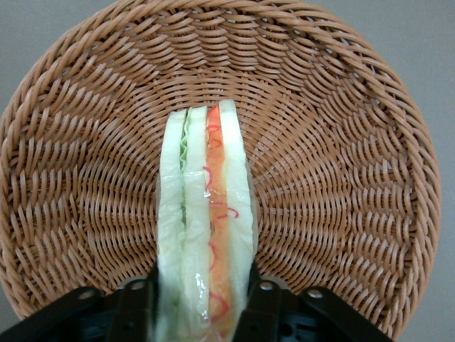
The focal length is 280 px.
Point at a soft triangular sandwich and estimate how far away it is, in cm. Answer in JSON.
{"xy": [206, 221], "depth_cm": 14.3}
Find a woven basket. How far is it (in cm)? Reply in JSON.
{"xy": [342, 142], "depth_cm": 21.0}
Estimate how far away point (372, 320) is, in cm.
19.0
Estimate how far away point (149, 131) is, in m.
0.210
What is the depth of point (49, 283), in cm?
19.9
